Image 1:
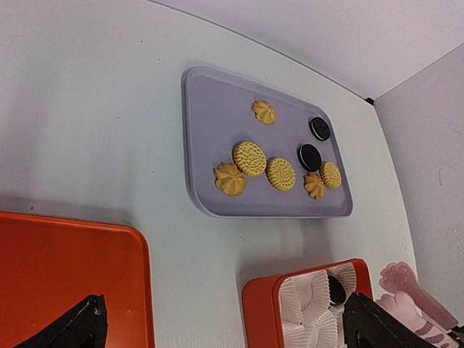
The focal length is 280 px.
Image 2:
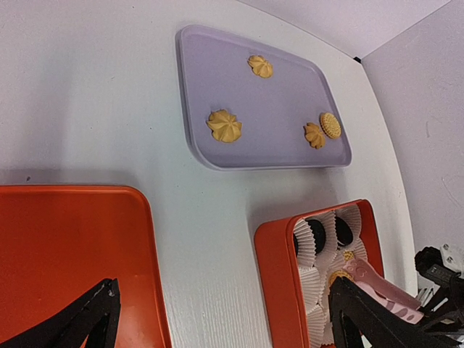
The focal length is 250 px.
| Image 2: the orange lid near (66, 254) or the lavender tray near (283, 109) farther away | The lavender tray |
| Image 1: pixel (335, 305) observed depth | 0.34 meters |
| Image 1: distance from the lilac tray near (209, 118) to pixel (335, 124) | 0.32 meters |
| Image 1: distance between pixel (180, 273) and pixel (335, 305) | 0.22 meters |
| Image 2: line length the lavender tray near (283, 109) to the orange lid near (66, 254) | 0.34 meters |
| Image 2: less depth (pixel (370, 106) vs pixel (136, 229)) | Pixel (136, 229) |
